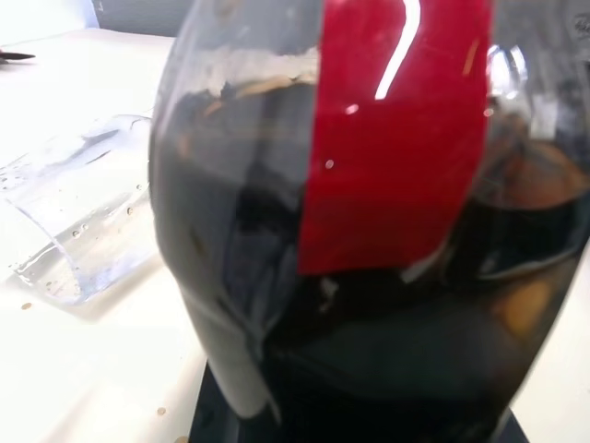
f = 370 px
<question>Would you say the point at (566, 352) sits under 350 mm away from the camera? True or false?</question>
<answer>True.</answer>
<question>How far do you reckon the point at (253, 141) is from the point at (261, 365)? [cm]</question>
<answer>That's roughly 5.9 cm.</answer>
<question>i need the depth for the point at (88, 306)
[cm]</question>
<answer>Approximately 17.3 cm.</answer>
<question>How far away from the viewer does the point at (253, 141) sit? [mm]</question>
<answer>The point at (253, 141) sits about 103 mm away.</answer>
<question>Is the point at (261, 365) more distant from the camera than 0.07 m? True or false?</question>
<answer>True.</answer>
